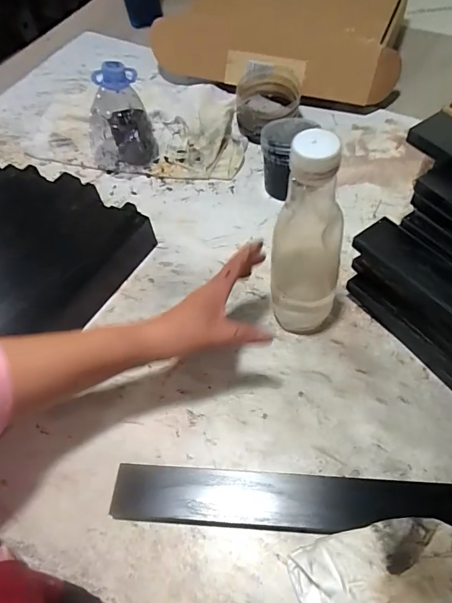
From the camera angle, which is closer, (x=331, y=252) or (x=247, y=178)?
(x=331, y=252)

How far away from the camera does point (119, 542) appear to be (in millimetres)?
376

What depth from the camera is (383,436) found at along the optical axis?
16.16 inches

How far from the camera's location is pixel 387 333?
19.29 inches

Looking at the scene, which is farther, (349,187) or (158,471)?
(349,187)

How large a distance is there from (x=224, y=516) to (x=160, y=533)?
2.63 inches

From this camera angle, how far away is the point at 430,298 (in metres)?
0.43

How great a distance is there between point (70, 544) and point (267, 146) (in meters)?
0.53

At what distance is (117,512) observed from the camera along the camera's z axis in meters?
0.38

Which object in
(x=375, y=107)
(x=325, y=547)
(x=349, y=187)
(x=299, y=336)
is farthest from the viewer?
(x=375, y=107)

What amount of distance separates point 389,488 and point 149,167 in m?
0.60

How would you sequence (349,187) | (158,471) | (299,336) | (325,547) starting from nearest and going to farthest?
(325,547) → (158,471) → (299,336) → (349,187)

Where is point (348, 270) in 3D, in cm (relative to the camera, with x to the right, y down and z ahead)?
(16.7, -3.4, 55.3)

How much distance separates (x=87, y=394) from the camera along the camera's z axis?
48.1 centimetres

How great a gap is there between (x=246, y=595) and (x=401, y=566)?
0.458 ft

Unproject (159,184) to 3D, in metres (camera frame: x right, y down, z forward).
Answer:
(-0.102, -0.176, 0.705)

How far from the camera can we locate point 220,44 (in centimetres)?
106.9

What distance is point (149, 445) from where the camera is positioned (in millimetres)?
432

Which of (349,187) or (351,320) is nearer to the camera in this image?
(351,320)

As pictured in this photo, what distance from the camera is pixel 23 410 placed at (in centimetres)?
35.6

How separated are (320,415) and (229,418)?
0.10 metres

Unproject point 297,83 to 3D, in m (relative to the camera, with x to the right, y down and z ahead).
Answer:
(0.123, -0.345, 0.729)

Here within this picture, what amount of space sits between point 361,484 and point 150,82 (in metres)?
0.84
